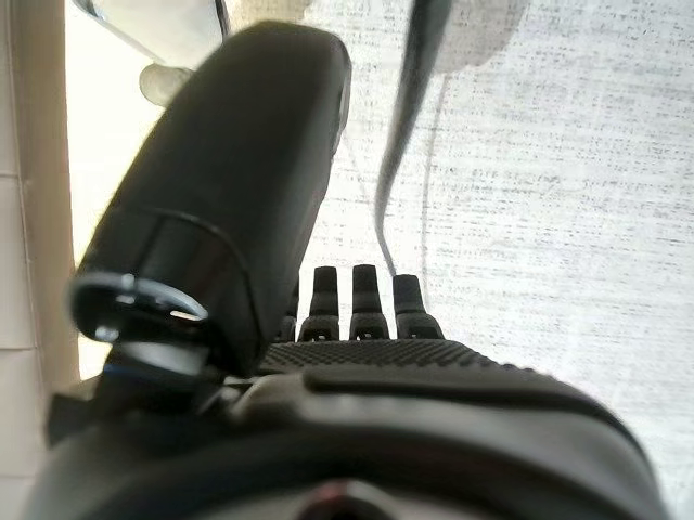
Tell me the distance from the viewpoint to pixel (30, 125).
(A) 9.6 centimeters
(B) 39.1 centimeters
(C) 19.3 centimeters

B

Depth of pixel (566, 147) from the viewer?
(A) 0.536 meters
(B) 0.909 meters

A

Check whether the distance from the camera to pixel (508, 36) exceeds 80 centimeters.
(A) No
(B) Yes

A

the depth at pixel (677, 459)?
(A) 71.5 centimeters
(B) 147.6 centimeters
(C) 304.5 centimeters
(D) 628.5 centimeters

A

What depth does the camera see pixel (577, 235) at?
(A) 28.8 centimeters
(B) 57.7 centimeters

B

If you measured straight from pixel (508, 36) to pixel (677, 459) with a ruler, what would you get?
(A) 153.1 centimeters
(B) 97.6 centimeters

B

